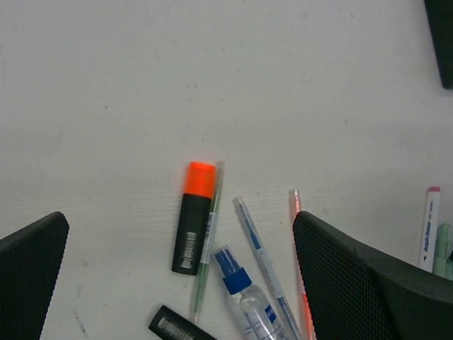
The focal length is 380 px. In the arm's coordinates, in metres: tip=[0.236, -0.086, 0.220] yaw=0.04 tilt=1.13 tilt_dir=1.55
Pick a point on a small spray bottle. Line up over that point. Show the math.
Small spray bottle: at (261, 331)
Where the gripper would land: (156, 267)
Offset right in the image ≈ 0.089 m
Offset up in the image ≈ -0.054 m
Image right, in the arm's axes = (cos(yaw), sin(yaw)) = (cos(0.04), sin(0.04)) = (0.999, 0.040)
Image up, in the arm's axes = (-sin(yaw), cos(yaw)) = (-0.040, 0.999)
Move = offset right × image right + offset up × image up = 0.089 × (0.999, 0.040) + (-0.054) × (-0.040, 0.999) = (0.091, -0.050) m
Goal = tip + move = (0.236, -0.086) + (0.091, -0.050) = (0.327, -0.136) m
Length of the move = √(0.091² + (-0.050)²) = 0.104 m
Lined up before moving (within 0.02 m)? 0.104 ≥ 0.02, so no
